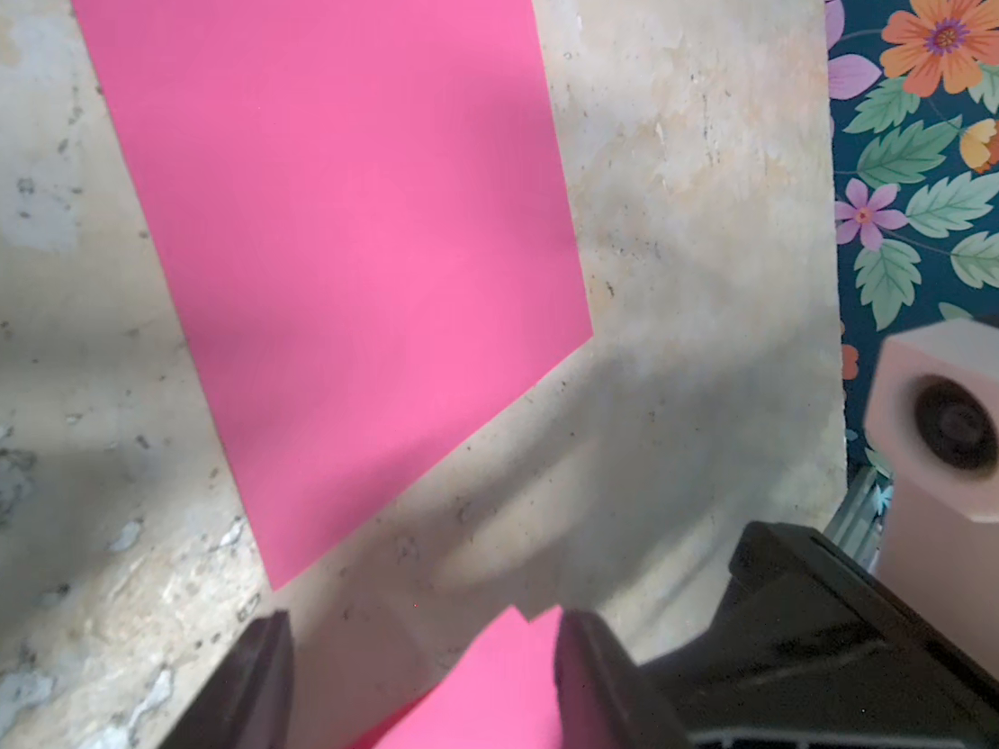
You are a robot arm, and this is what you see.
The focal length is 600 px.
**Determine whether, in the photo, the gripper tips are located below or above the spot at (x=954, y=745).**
above

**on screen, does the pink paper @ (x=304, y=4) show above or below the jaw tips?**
above

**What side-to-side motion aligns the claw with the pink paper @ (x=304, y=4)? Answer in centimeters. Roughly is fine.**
left: 3cm

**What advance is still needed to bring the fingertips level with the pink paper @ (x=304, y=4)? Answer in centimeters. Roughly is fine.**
about 9cm

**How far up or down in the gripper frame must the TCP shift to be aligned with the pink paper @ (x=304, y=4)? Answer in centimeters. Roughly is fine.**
up: 8cm

